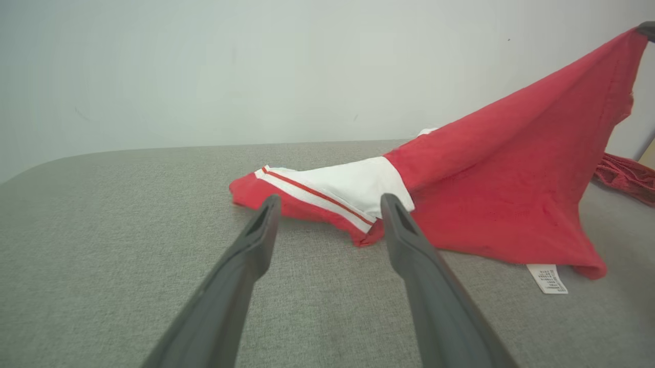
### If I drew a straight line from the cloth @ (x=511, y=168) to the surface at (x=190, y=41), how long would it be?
approx 0.576 metres

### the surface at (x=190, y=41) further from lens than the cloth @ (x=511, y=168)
Yes

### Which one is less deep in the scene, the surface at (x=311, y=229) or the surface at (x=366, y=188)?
The surface at (x=366, y=188) is in front.

